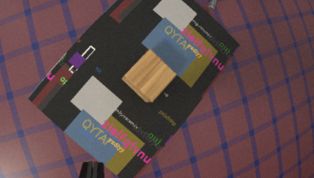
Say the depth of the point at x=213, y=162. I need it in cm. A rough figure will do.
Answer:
The depth is 25 cm.
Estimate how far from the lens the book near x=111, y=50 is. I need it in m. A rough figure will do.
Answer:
That's 0.22 m.
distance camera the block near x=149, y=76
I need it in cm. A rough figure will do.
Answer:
It's roughly 19 cm from the lens.
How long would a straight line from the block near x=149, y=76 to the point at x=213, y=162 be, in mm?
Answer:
Somewhere around 139 mm.
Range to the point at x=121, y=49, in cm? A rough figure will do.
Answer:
Estimated at 22 cm.
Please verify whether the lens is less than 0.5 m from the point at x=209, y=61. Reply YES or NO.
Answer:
YES
